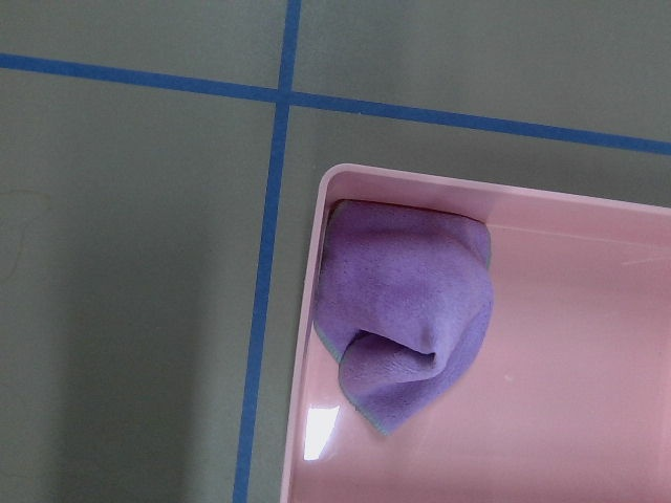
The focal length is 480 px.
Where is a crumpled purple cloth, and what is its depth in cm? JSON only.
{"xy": [404, 304], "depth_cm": 27.2}
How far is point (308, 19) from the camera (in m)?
0.36
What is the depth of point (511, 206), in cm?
30.3
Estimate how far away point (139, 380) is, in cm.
34.6
